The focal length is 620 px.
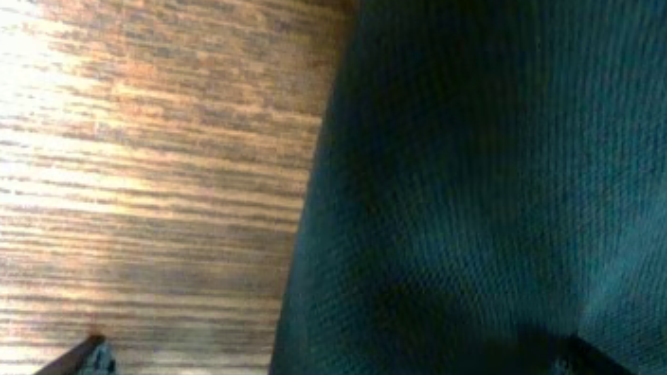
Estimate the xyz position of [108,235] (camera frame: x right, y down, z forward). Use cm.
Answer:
(-3.1, 0.7, 8.6)

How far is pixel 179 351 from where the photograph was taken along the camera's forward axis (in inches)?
4.02

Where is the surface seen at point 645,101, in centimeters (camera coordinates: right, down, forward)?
(4.4, -1.2, 8.5)

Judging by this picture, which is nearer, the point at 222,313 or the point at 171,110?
the point at 171,110

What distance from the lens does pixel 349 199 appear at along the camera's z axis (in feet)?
0.281

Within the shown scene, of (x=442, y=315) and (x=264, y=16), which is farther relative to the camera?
(x=442, y=315)

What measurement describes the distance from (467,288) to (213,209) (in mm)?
40

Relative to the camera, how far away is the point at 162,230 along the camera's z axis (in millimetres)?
88

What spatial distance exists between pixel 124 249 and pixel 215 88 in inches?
1.10

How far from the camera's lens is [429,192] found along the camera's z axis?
8.6 centimetres

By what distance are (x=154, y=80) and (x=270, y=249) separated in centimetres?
3.2

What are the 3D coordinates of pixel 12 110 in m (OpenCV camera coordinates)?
(-0.038, -0.009, 0.073)

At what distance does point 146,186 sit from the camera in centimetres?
8.3

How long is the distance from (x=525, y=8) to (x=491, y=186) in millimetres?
25

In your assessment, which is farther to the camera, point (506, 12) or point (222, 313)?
point (222, 313)

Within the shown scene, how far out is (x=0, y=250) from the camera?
0.083 meters

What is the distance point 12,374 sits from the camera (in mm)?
96

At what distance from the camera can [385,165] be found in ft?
0.273

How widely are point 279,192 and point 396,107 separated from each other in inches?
0.86

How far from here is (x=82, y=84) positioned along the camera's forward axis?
0.073 meters
